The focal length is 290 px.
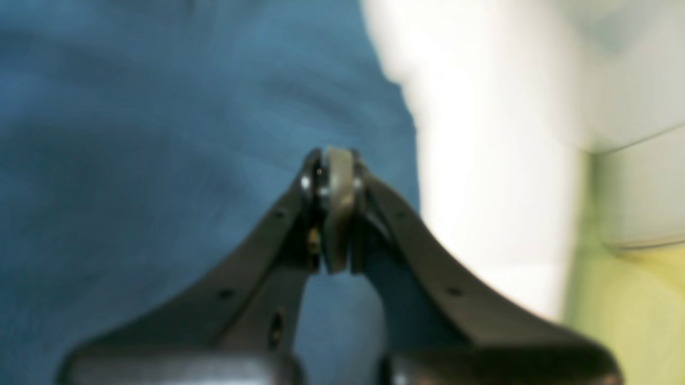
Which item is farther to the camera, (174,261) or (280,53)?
(280,53)

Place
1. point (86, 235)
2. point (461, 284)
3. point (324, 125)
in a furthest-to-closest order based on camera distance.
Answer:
point (324, 125)
point (86, 235)
point (461, 284)

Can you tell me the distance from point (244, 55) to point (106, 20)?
7.6 cm

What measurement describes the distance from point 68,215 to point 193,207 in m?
0.06

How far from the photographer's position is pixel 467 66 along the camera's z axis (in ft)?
0.86

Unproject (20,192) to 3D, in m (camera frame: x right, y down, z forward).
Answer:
(-0.154, 0.000, 0.137)

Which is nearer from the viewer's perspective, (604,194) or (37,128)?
(37,128)

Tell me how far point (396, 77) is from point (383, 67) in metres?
0.01

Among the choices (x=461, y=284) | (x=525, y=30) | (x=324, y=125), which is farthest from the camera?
(x=525, y=30)

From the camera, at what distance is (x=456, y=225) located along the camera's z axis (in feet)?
0.71

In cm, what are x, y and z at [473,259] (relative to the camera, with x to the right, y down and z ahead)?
(9.6, 4.9, 21.5)

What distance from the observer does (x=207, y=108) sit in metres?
0.18

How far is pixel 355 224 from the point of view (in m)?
0.10

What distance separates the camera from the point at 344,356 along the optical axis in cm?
15.5

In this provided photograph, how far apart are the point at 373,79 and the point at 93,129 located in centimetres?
18.0

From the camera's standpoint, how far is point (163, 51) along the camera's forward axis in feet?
0.58

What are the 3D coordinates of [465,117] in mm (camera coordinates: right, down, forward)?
(104, -64, 248)

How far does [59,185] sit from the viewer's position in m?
0.14

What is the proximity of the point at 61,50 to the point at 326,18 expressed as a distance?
166mm

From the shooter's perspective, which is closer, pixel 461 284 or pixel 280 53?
pixel 461 284

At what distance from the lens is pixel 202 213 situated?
0.16m

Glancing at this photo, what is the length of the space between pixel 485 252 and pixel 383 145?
0.363 feet

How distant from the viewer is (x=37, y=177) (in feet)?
0.46
